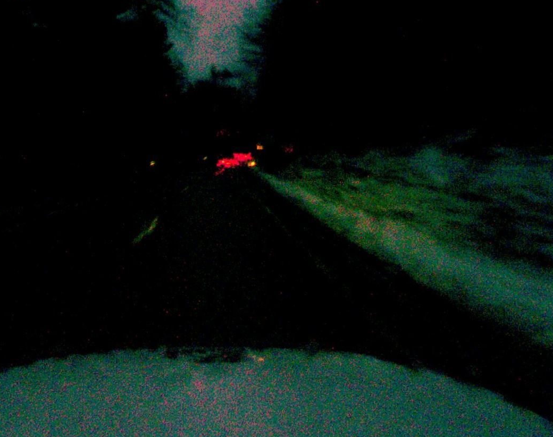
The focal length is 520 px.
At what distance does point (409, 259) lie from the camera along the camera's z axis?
23.8ft

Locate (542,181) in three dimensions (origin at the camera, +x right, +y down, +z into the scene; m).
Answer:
(3.91, -0.60, 8.27)

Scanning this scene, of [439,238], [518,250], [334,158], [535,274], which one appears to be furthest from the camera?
[334,158]

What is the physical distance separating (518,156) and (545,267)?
11.0 feet

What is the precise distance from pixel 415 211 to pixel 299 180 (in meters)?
11.6

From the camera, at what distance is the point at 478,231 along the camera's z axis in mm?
8304

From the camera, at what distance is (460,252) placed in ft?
25.9

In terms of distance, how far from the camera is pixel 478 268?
22.2ft

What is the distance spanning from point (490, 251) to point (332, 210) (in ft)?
18.3

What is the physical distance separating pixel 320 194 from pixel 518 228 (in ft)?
31.5

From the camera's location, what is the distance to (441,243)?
28.1ft

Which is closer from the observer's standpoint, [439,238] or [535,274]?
[535,274]

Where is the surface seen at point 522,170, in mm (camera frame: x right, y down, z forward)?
(3873, -810, 8799)

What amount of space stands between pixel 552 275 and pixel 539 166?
9.60 ft

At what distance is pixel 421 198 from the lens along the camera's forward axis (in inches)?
423

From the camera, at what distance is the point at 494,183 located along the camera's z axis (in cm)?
893

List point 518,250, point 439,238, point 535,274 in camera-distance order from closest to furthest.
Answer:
point 535,274
point 518,250
point 439,238

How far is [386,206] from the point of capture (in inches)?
456

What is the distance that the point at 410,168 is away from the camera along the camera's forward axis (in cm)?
1229

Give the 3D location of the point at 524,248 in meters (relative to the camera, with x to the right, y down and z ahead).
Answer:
(3.10, 0.31, 7.13)

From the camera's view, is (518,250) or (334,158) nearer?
(518,250)

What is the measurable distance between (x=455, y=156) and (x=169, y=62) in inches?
1475
